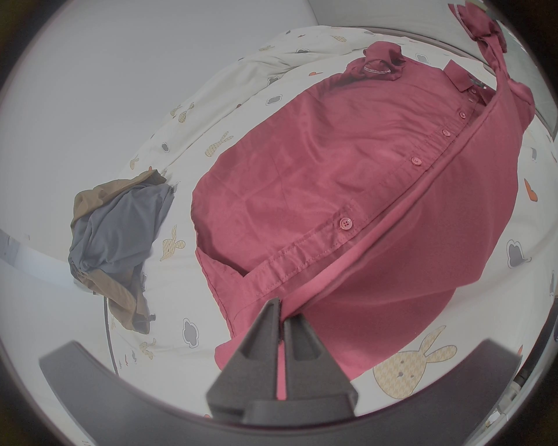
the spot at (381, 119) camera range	6.5 inches.
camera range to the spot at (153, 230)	11.7 inches.
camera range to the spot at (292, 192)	6.8 inches.
